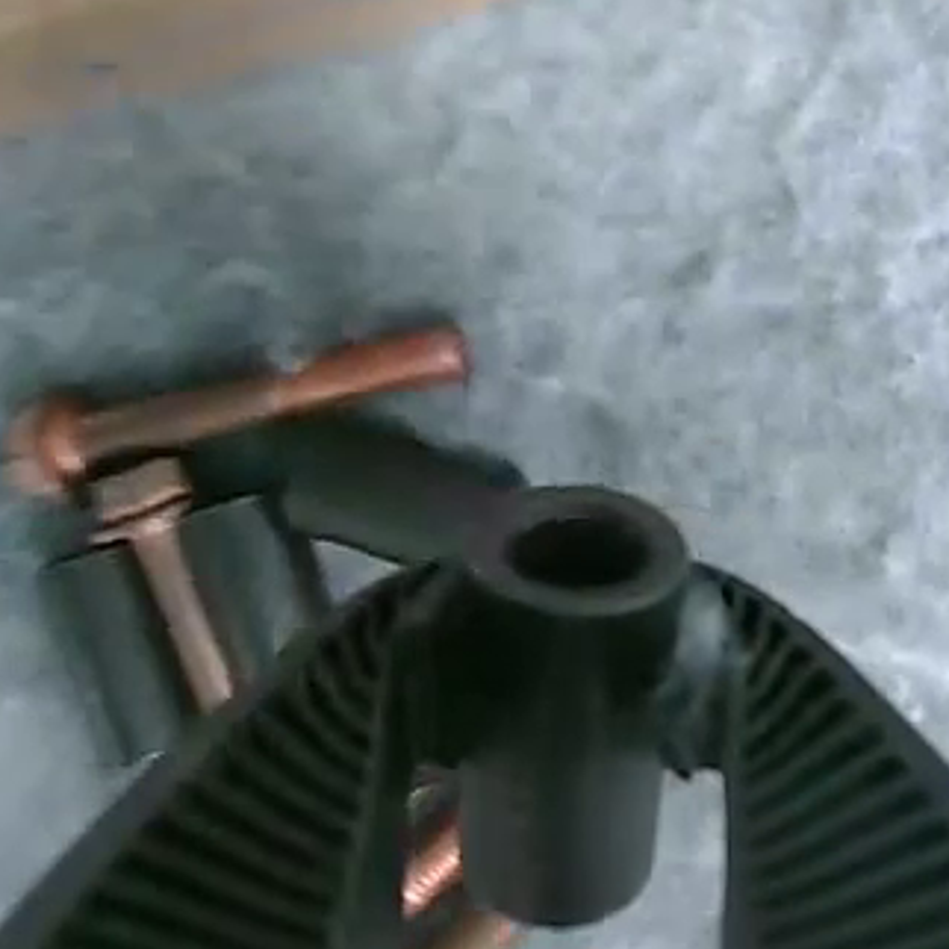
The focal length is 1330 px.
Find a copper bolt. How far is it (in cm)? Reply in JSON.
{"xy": [63, 440], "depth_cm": 20.6}
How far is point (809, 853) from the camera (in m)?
0.092
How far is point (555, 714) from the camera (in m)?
0.109
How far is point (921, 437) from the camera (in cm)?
18.5
